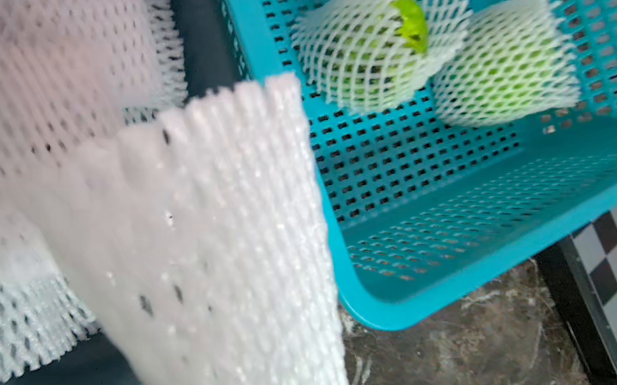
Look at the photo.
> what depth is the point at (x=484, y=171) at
Roughly 412 mm.
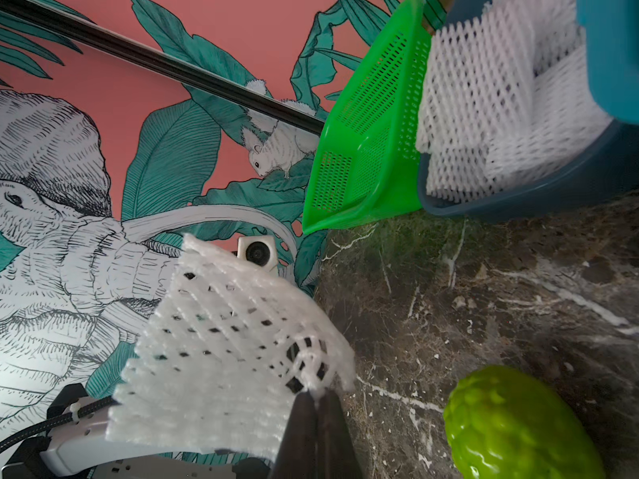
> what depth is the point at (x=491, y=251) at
Roughly 255 mm.
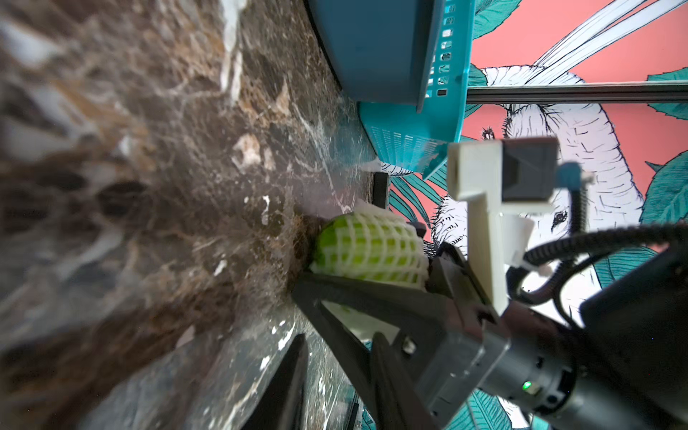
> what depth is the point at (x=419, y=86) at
Roughly 157 mm.
